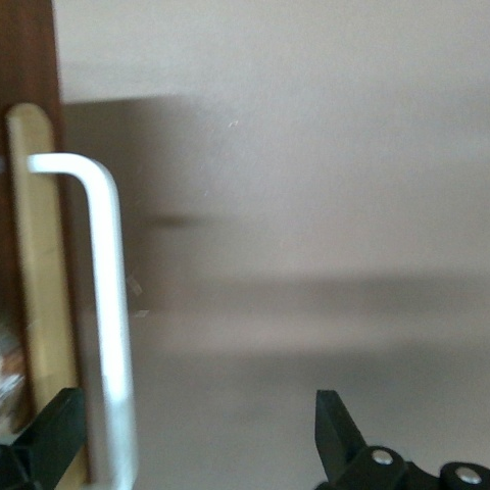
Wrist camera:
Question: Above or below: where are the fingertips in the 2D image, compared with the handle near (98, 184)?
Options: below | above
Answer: below

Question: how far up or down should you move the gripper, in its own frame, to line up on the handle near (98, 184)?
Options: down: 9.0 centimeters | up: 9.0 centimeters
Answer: up: 9.0 centimeters

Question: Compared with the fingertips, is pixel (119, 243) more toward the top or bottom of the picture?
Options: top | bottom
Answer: top

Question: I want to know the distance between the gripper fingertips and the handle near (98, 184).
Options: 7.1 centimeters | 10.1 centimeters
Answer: 10.1 centimeters

